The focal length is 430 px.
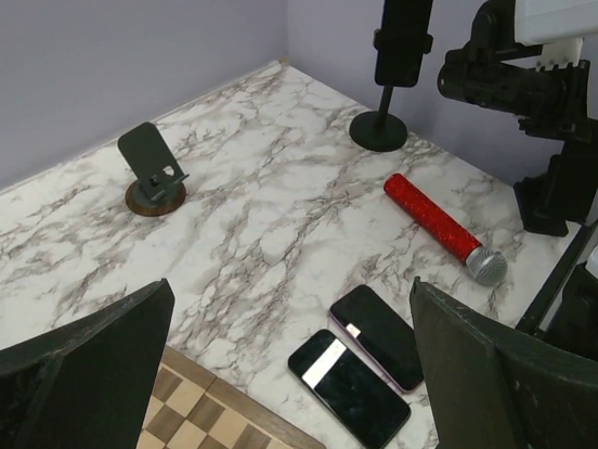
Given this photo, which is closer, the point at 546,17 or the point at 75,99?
the point at 546,17

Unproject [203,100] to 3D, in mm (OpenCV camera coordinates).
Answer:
(-195, -253, 878)

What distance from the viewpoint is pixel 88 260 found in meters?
0.600

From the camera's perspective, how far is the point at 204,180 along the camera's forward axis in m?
0.720

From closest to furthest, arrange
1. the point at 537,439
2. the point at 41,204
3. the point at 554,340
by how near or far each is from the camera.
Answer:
1. the point at 537,439
2. the point at 554,340
3. the point at 41,204

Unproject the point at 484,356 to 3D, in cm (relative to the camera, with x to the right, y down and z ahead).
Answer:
(3.9, 2.8, 8.7)

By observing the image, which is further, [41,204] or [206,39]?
[206,39]

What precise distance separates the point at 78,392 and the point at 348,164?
2.321ft

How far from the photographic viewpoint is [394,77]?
2.219 ft

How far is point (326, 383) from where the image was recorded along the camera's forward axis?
492 mm

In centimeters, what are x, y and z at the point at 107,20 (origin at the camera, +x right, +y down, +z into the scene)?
(-29.9, -32.0, 67.7)

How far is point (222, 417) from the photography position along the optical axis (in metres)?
0.445

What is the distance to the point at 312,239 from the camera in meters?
0.648

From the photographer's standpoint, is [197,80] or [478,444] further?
[197,80]

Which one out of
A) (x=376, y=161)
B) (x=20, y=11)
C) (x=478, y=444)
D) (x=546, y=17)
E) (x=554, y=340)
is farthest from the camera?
(x=376, y=161)

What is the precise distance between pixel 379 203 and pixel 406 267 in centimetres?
13.3

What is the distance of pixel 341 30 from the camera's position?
88.7 centimetres

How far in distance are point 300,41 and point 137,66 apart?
15.33 inches

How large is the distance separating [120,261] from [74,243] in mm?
80

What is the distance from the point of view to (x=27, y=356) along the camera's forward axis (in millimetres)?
83

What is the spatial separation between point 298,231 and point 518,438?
0.586m

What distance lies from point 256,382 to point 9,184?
0.525 m

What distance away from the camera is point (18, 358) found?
0.082 m
